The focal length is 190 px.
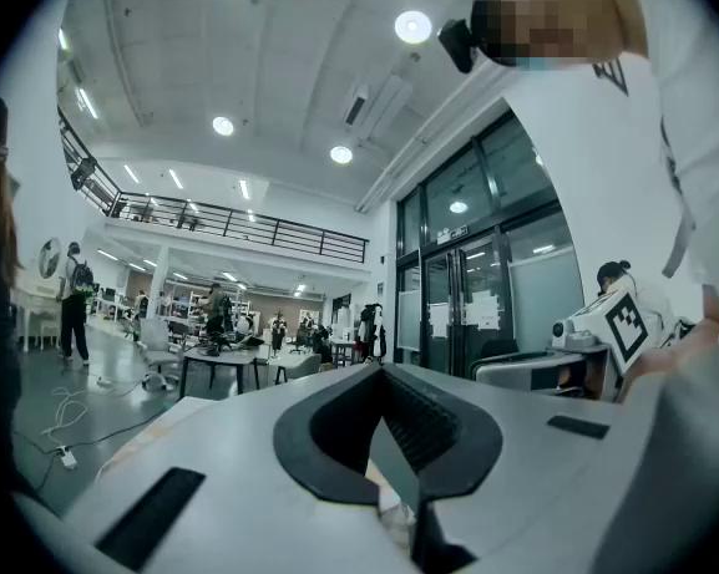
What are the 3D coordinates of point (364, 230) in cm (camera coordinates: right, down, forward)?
(15.2, -187.4, 611.3)

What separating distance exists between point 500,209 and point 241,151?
7010mm

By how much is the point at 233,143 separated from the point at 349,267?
5458mm

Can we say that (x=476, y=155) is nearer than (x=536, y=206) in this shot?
No

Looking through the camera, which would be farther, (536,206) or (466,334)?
(466,334)

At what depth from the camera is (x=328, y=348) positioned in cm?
424.4

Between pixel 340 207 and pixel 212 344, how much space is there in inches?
215.25

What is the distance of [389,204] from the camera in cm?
511.0

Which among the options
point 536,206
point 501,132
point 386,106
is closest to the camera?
point 536,206

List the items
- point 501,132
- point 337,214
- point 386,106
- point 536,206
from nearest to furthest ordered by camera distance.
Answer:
point 536,206, point 501,132, point 386,106, point 337,214

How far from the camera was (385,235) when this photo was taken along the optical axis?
16.581ft

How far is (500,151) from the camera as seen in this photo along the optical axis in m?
2.27

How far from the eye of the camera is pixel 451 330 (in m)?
2.93

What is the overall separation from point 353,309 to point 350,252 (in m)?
1.77

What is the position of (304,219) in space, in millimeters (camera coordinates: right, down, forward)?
(-1705, -2040, 5498)

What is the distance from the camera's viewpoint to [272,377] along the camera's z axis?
338.6 centimetres

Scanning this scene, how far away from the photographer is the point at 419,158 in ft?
12.40

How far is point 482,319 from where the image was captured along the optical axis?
8.045 ft

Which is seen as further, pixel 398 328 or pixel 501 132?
pixel 398 328

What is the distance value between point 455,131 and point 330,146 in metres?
3.81

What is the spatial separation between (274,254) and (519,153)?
220.17 inches

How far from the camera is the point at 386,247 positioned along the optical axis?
489.6cm

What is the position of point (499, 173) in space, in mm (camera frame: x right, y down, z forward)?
(2312, -1891, 2331)
